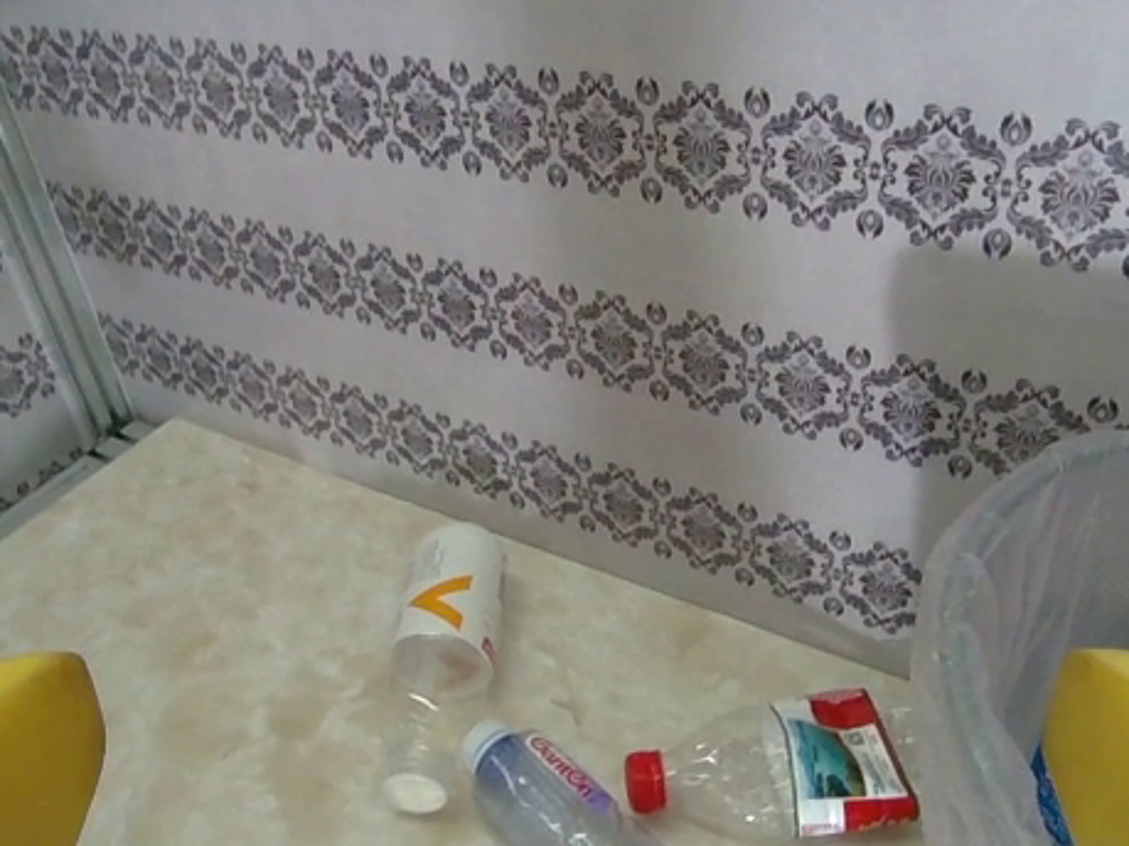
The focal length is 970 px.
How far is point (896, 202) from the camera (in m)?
0.465
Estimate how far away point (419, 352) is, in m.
0.700
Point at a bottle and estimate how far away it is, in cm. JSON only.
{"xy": [800, 768], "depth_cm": 52.4}
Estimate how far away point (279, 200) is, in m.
0.693
